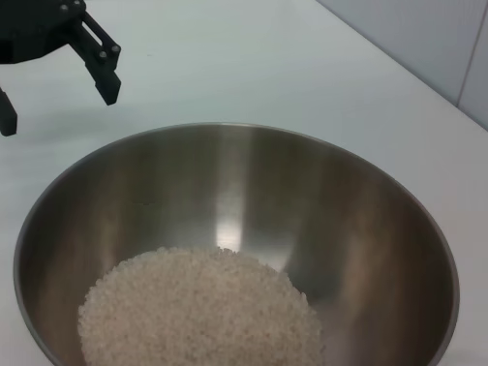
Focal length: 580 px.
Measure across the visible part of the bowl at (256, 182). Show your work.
Real size ≈ 22.0 cm
Edge pixels: (16, 244), (447, 244)
Size in pixels = 447 - 16 = 431 px
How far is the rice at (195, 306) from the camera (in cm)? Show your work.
Real size ≈ 14.3 cm
Edge pixels: (80, 306), (309, 306)
Size in pixels = 309 - 80 = 229 px
Distance = focal length · real size / size in pixels = 580 · 14.3 / 229 = 36.2 cm
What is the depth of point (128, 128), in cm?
55.8
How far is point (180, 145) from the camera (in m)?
0.40
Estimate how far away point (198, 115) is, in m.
0.58
